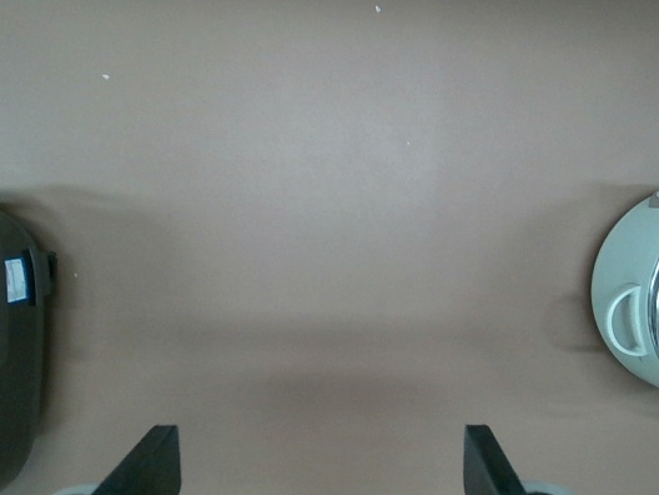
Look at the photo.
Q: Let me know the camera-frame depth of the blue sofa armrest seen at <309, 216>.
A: Not visible
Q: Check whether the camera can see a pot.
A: Yes
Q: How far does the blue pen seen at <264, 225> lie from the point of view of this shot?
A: Blue pen not visible
